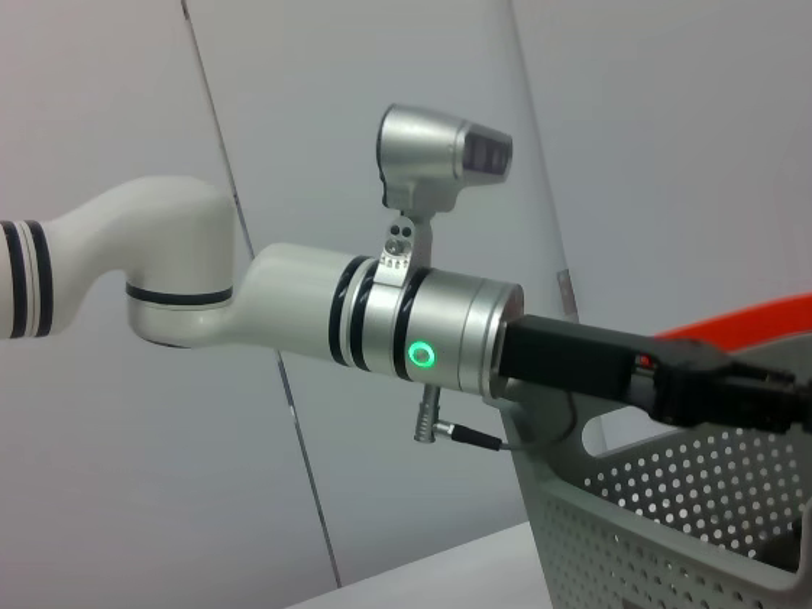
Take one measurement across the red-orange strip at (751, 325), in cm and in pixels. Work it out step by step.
Physical size ≈ 2.3 cm
Edges: (748, 309), (755, 343)
Size in pixels = √((755 − 748)² + (343 − 309)²) = 35 px
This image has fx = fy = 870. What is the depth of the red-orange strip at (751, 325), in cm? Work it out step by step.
Distance from the camera = focal length × physical size / size in pixels = 870 × 2.3 / 35 = 57.2 cm
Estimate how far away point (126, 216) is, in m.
0.503
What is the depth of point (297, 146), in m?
0.836
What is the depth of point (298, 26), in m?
0.823
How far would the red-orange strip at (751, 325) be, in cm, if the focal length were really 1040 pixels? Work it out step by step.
Distance from the camera = focal length × physical size / size in pixels = 1040 × 2.3 / 35 = 68.3 cm
